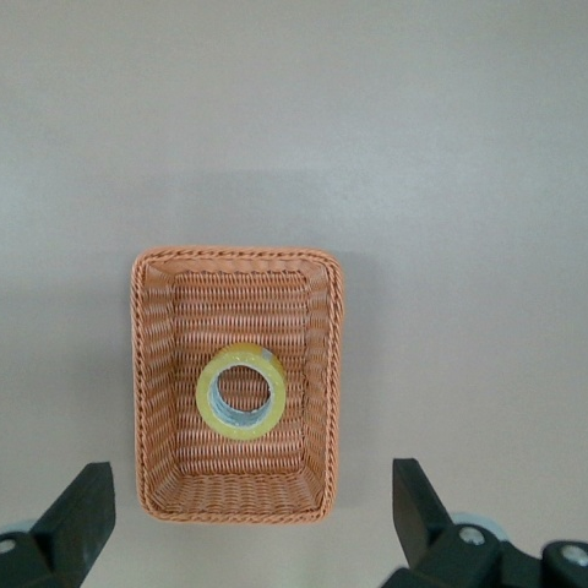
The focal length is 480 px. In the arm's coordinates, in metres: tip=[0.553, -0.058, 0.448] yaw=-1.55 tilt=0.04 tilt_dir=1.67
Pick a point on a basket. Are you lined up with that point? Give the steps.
Basket: at (201, 299)
Going straight down, the gripper lands at: (285, 301)
Error right in the picture ≈ -0.106 m
Error up in the picture ≈ 0.003 m
Picture right, in the arm's axes = (cos(yaw), sin(yaw)) = (cos(-1.55), sin(-1.55)) = (0.021, -1.000)
Picture up, in the arm's axes = (-sin(yaw), cos(yaw)) = (1.000, 0.021)
Move = error right × picture right + error up × picture up = -0.106 × (0.021, -1.000) + 0.003 × (1.000, 0.021) = (0.001, 0.106) m
Goal = tip + move = (0.553, -0.058) + (0.001, 0.106) = (0.554, 0.048) m
Length of the move = √(0.001² + 0.106²) = 0.106 m
Lined up (within 0.02 m)? 0.106 ≥ 0.02, so no
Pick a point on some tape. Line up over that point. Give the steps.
Tape: at (241, 425)
Going straight down, the gripper lands at: (285, 301)
Error right in the picture ≈ -0.054 m
Error up in the picture ≈ -0.150 m
Picture right, in the arm's axes = (cos(yaw), sin(yaw)) = (cos(-1.55), sin(-1.55)) = (0.021, -1.000)
Picture up, in the arm's axes = (-sin(yaw), cos(yaw)) = (1.000, 0.021)
Move = error right × picture right + error up × picture up = -0.054 × (0.021, -1.000) + (-0.150) × (1.000, 0.021) = (-0.151, 0.051) m
Goal = tip + move = (0.553, -0.058) + (-0.151, 0.051) = (0.402, -0.007) m
Length of the move = √((-0.151)² + 0.051²) = 0.159 m
Lined up before moving (within 0.02 m)? 0.159 ≥ 0.02, so no
